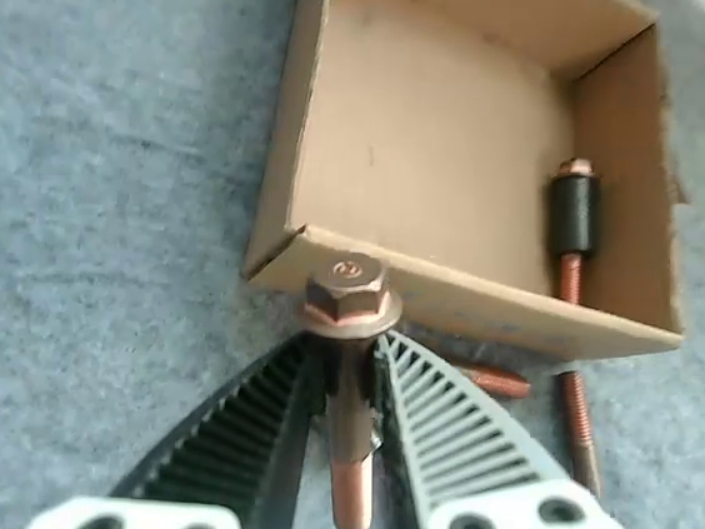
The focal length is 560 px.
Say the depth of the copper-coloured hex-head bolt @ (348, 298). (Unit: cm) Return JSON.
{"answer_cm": 11.1}

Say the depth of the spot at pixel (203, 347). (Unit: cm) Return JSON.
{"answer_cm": 18.5}

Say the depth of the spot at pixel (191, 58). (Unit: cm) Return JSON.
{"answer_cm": 21.1}

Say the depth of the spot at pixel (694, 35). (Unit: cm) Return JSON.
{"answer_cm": 35.2}

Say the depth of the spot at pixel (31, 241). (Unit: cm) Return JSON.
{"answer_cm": 17.4}

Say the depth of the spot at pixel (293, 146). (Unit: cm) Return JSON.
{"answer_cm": 16.8}

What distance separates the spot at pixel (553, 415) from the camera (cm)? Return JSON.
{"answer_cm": 23.2}

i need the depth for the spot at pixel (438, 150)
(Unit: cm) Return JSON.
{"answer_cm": 24.3}

